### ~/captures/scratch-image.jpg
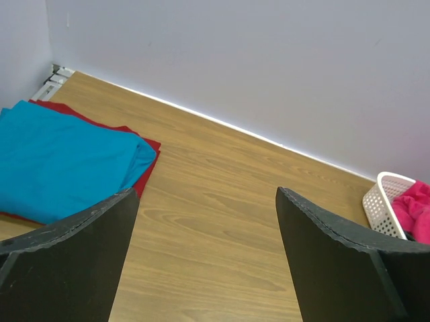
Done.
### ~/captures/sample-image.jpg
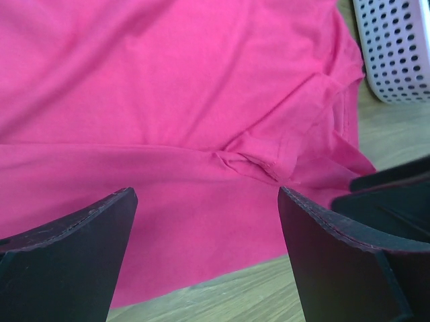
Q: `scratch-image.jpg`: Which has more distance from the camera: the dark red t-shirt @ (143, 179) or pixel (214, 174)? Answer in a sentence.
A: Between the dark red t-shirt @ (143, 179) and pixel (214, 174), the one that lies farther from the camera is pixel (214, 174).
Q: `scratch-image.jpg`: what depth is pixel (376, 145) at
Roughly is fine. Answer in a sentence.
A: The distance between the camera and pixel (376, 145) comes out to 72 cm.
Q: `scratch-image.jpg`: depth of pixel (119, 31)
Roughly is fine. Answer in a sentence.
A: Looking through the camera, pixel (119, 31) is about 56 cm away.
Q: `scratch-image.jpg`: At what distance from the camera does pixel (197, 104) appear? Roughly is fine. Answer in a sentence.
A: The picture puts pixel (197, 104) at a depth of 68 cm.
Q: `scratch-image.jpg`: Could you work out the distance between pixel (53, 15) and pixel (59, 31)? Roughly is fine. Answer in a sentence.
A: The estimated distance from pixel (59, 31) to pixel (53, 15) is 3 cm.
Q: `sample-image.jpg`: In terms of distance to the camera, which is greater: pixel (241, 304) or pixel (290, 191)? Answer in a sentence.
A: Of pixel (241, 304) and pixel (290, 191), the more remote from the camera is pixel (241, 304).
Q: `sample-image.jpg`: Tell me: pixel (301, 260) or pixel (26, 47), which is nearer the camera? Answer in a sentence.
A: In the comparison between pixel (301, 260) and pixel (26, 47), the closer to the camera is pixel (301, 260).
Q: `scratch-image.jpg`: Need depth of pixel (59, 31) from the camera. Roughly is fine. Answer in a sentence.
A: The depth at pixel (59, 31) is 57 cm.
